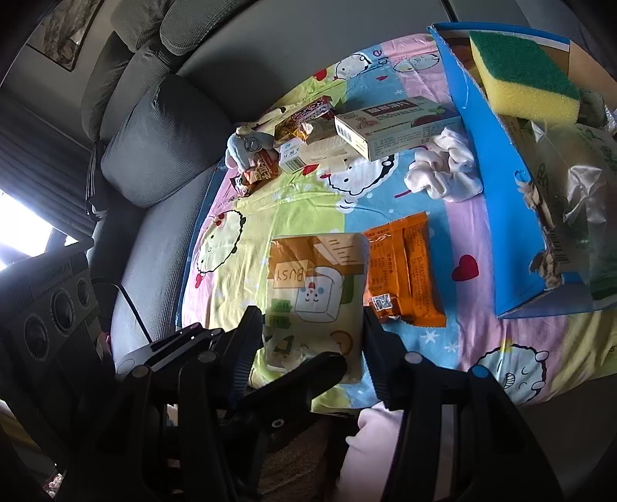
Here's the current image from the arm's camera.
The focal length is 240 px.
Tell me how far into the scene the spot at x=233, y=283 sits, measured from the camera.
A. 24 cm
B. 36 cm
B. 36 cm
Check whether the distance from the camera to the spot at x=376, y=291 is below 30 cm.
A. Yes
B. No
A. Yes
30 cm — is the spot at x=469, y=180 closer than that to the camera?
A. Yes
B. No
A. Yes
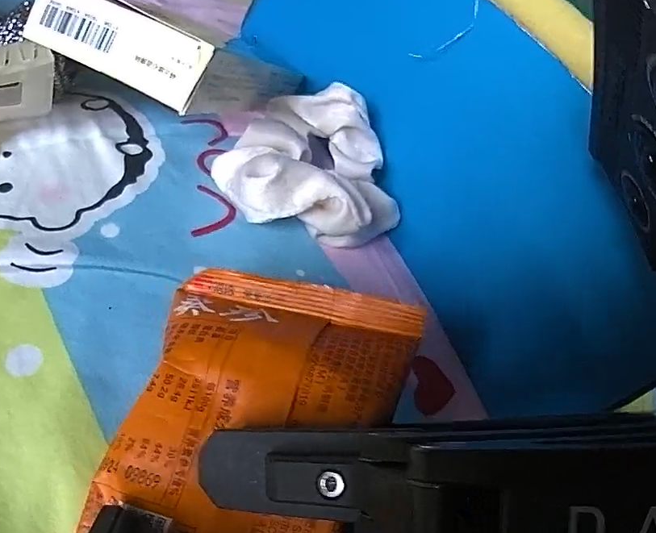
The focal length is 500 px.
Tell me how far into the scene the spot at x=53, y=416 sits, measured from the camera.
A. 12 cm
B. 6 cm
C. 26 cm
A. 12 cm
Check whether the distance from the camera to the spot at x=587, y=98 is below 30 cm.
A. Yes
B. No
A. Yes
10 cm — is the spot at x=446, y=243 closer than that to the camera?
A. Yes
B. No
B. No
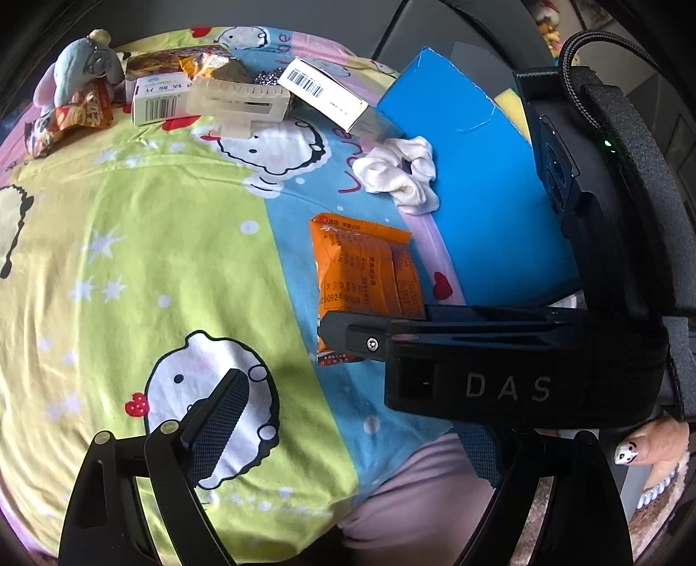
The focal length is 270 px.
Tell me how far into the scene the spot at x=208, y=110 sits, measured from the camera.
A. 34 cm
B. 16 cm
B. 16 cm
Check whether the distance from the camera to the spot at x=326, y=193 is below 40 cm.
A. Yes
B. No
A. Yes
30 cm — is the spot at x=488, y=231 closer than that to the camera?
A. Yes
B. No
A. Yes
